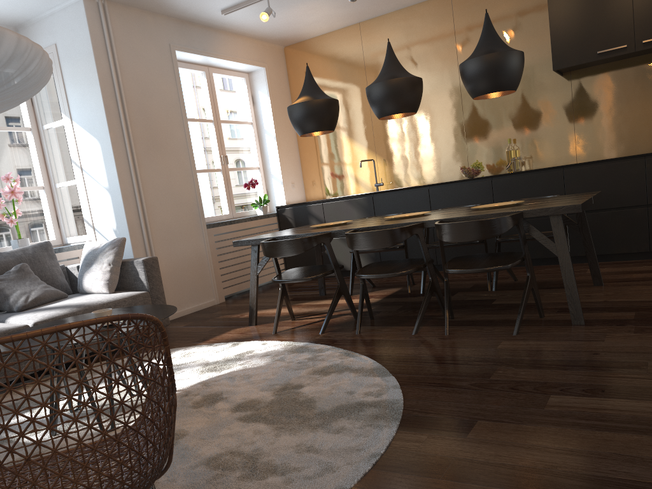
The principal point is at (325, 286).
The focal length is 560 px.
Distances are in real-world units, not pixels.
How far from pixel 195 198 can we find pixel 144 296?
1609mm

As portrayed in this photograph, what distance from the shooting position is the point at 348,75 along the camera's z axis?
6570mm

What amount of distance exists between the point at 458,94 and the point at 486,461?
4.98 m

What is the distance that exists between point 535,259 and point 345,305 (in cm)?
194

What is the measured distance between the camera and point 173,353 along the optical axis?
12.7 ft

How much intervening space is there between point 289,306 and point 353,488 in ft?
8.67

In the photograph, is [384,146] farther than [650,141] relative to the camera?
Yes

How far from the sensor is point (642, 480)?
1.60 m

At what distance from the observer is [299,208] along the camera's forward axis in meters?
6.47

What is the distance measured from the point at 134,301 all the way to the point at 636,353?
10.7 feet

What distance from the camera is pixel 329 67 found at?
6673 mm

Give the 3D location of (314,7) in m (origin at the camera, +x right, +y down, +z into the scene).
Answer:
(-0.12, -2.80, 5.65)

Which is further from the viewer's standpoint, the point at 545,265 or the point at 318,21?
the point at 318,21

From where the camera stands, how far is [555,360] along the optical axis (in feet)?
8.75

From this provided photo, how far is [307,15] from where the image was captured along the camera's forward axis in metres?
5.87

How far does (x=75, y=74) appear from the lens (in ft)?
15.7

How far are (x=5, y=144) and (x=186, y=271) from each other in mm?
50321

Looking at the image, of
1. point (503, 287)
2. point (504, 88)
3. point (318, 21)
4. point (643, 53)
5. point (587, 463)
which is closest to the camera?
point (587, 463)

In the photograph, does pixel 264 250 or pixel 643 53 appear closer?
pixel 264 250

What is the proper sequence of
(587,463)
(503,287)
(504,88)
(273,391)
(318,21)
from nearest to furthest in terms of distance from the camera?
1. (587,463)
2. (273,391)
3. (504,88)
4. (503,287)
5. (318,21)

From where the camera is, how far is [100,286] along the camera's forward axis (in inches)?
167

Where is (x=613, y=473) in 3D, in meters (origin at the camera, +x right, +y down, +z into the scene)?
(0.84, 0.55, 1.65)

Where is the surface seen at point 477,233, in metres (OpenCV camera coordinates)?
(0.84, -0.29, 3.12)
